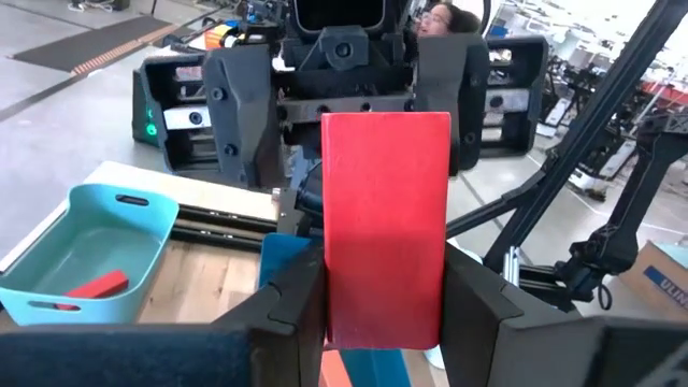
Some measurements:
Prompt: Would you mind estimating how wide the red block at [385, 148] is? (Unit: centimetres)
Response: approximately 3.0cm

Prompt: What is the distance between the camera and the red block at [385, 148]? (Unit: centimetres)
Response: approximately 8.4cm

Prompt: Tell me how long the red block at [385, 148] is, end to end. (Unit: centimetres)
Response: approximately 6.0cm

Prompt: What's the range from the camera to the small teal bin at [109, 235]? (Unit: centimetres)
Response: approximately 51.4cm

